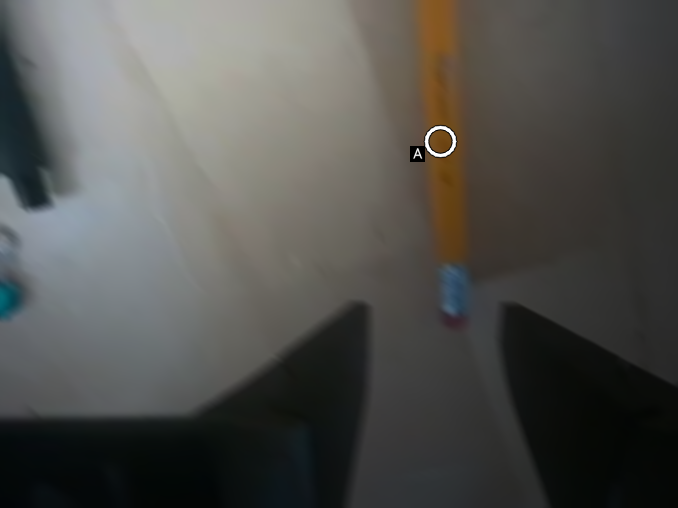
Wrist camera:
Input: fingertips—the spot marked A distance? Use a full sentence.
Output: The straight-line distance between the gripper tips and the spot marked A is 4.4 cm.
